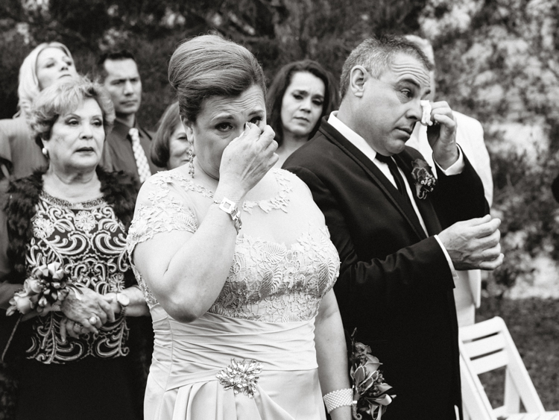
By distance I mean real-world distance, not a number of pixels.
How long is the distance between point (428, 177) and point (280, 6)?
3.76 meters

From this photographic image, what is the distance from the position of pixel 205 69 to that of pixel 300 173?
79cm

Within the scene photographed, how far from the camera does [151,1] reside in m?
6.76

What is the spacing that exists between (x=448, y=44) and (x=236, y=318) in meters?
4.90

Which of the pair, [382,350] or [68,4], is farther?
[68,4]

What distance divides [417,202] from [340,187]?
46 cm

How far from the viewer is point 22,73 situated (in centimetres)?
506

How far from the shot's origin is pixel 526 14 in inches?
275

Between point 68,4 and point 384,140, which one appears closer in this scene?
point 384,140

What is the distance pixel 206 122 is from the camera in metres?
2.42

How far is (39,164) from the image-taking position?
4.48 m

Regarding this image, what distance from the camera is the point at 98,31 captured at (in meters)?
6.76

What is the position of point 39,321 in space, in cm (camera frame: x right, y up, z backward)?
(-113, -53, -354)

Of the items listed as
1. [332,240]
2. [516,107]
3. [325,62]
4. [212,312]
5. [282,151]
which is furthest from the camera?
[516,107]

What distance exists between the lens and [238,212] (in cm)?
226

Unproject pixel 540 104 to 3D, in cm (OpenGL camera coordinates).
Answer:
(252, 101, -722)

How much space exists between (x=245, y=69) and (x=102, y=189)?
163 centimetres

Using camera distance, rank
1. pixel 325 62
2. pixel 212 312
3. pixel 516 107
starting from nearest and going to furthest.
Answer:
pixel 212 312
pixel 325 62
pixel 516 107

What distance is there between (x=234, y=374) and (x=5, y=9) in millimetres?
5197

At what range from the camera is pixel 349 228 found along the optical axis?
9.89 ft

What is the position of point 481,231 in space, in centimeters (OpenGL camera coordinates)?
(79, -8, -292)

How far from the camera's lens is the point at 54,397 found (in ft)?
11.5
